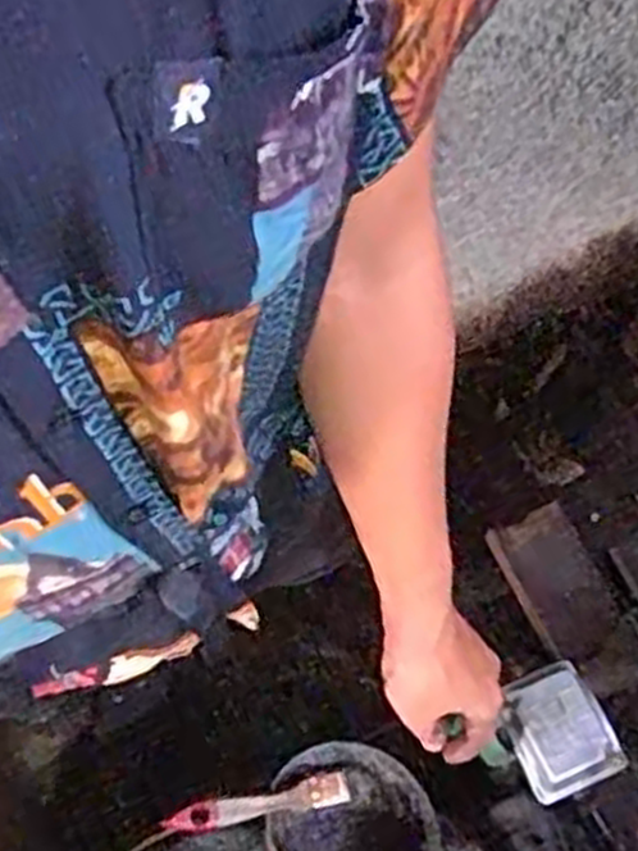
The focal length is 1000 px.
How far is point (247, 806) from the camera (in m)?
0.719
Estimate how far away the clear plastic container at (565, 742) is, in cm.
73.9
